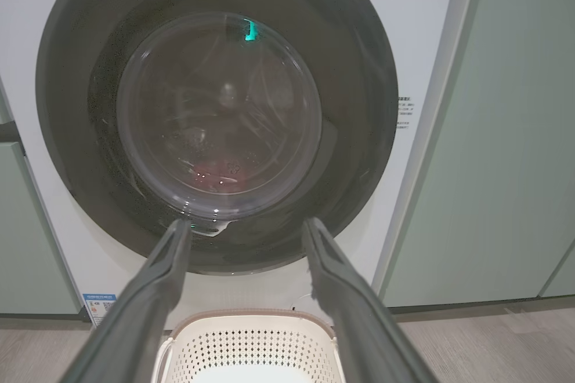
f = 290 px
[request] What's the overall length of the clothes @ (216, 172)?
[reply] Maybe 3.7 in.
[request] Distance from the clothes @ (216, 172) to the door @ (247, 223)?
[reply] It comes to 3.9 in.
